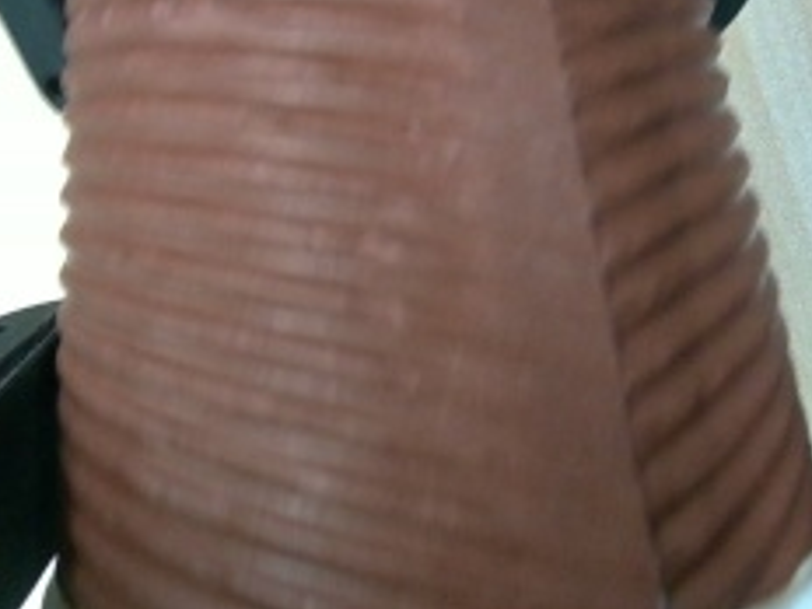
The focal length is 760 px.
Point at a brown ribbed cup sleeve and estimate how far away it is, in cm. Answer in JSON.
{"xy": [365, 278], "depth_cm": 6.3}
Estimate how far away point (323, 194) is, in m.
0.063
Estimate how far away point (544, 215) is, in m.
0.063
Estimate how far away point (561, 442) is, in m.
0.063
